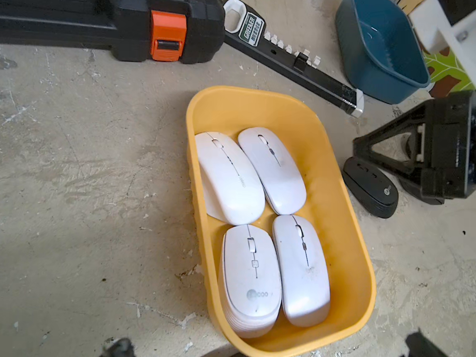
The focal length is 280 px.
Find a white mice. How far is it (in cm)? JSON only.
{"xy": [265, 150], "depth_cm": 32.8}
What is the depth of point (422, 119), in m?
0.214
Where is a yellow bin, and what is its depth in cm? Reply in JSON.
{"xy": [224, 109], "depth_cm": 31.1}
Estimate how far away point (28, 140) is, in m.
0.251
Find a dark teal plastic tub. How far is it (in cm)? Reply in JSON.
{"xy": [376, 31], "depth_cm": 63.7}
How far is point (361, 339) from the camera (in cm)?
31.8
